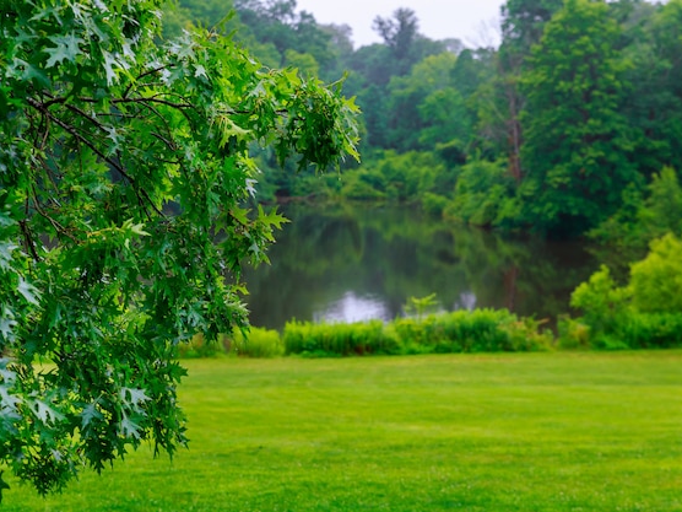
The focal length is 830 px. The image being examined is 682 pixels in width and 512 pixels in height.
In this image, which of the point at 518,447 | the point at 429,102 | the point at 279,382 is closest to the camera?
the point at 518,447

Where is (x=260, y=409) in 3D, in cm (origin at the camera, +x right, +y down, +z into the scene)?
(-121, 232, 1251)

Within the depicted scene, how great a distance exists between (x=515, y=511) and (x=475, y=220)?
148ft

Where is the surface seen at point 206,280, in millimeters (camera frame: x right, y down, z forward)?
(-629, 115, 3874)

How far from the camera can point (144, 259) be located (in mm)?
3657

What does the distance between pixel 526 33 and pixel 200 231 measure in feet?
182

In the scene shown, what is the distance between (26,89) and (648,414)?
11796 millimetres

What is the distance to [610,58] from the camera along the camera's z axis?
4673 cm

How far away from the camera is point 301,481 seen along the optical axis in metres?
8.30

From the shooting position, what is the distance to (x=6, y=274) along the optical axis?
8.99 ft

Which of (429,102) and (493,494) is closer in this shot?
(493,494)

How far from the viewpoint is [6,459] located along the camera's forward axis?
2.92m

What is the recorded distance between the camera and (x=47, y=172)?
399 cm

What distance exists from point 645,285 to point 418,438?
13.1m

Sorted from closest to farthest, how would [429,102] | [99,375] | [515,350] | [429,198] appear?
[99,375] < [515,350] < [429,198] < [429,102]

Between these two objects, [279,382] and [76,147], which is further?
[279,382]

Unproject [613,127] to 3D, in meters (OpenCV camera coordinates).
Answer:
(14.98, -7.07, 45.76)

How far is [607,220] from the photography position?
45313 millimetres

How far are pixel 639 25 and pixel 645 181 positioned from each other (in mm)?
10221

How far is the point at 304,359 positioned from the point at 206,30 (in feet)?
51.0

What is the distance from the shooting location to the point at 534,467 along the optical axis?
9.31m

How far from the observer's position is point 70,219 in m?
3.59

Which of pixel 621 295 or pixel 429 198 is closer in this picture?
pixel 621 295
